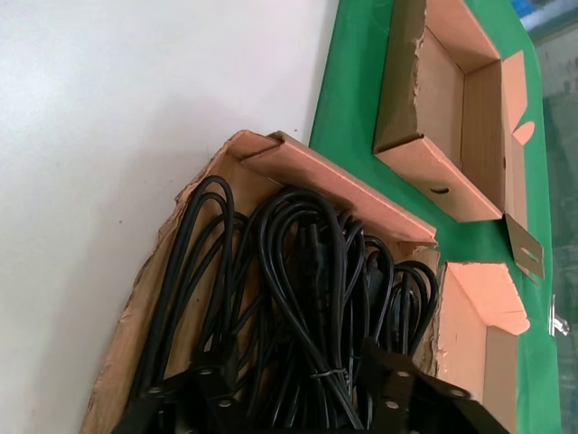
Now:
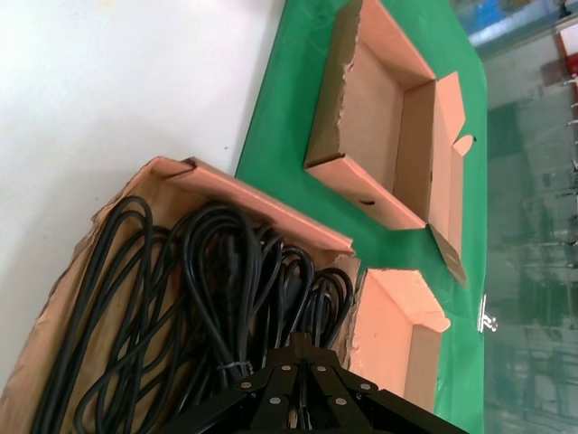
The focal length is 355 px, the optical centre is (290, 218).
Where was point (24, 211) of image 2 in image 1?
[99, 193]
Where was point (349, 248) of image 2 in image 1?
[431, 238]
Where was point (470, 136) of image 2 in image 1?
[531, 123]
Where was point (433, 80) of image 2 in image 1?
[499, 60]
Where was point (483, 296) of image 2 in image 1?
[552, 295]
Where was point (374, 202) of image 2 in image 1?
[448, 191]
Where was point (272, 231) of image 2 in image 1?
[352, 220]
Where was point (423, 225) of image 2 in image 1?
[499, 215]
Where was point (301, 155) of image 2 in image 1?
[369, 140]
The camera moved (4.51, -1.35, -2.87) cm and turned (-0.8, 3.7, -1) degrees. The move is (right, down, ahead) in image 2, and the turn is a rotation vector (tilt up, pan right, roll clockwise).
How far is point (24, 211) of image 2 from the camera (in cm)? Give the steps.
In image 1: (99, 193)
Lens distortion: small
Corrected for the turn = (99, 193) rotated by (0.8, -3.7, 1) degrees = (69, 183)
Shift in x = 69 − 24 = 45 px
Pixels from centre = 69 − 290 = -221 px
Depth = (focal length × move right − pixels from centre × move ahead) ÷ shift = (355 × 4.51 − (-221) × (-2.87)) ÷ 45 = (1601.05 − 634.27) ÷ 45 = 966.78 ÷ 45 = 21.5 cm
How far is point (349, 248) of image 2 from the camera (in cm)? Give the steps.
In image 1: (431, 238)
Lens distortion: small
Corrected for the turn = (431, 238) rotated by (0.8, -3.7, 1) degrees = (405, 235)
Shift in x = 405 − 349 = 56 px
Pixels from centre = 405 − 290 = 115 px
Depth = (focal length × move right − pixels from centre × move ahead) ÷ shift = (355 × 4.51 − 115 × (-2.87)) ÷ 56 = (1601.05 − (-330.05)) ÷ 56 = 1931.1 ÷ 56 = 34.5 cm
